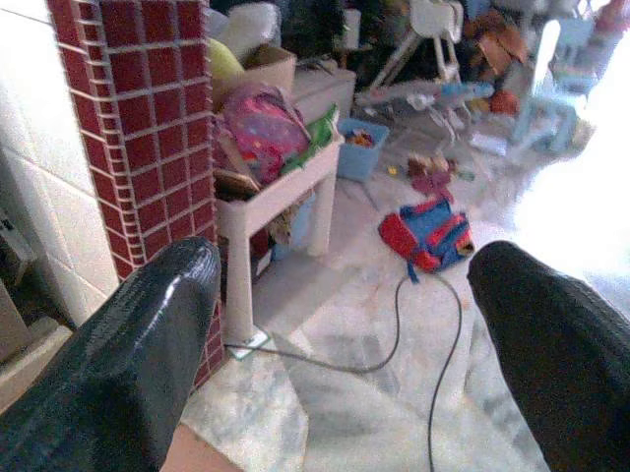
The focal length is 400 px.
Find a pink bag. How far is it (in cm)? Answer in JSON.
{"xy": [266, 125], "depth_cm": 87.7}
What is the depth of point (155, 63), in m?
0.476
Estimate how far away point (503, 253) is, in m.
0.092
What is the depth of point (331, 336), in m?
1.006
